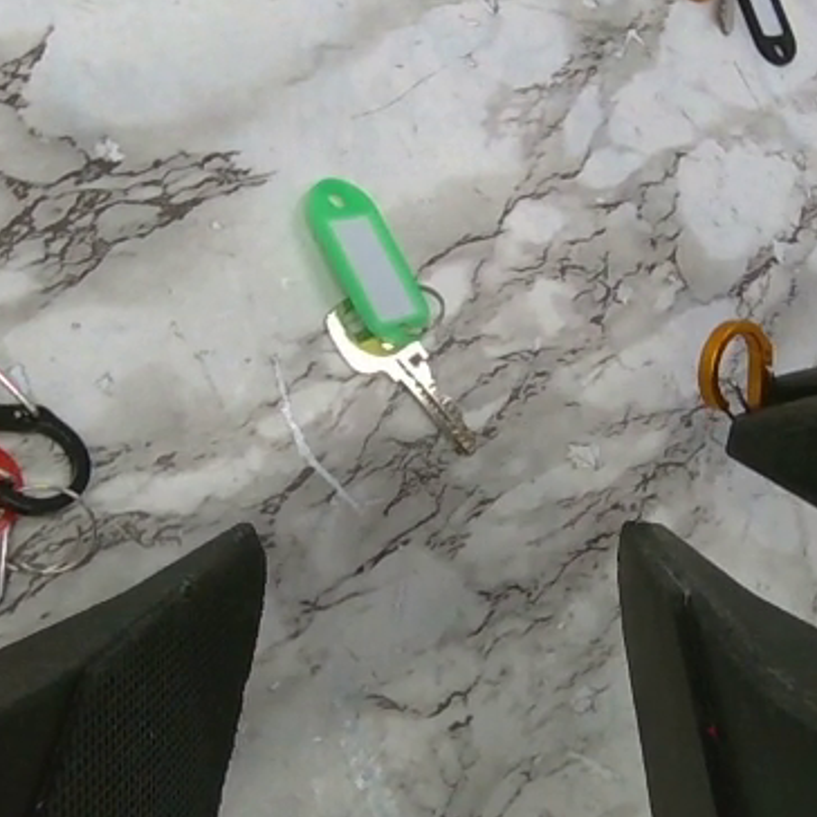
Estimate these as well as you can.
If a robot sorting these two by position mixed up its rule and ordered them right-to-left instead of left-to-right, which comes first, the black clip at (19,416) or the green key tag at (353,236)?
Answer:
The green key tag
Gripper's leading side when heading for the black clip, camera view: right or left?
Answer:
Left
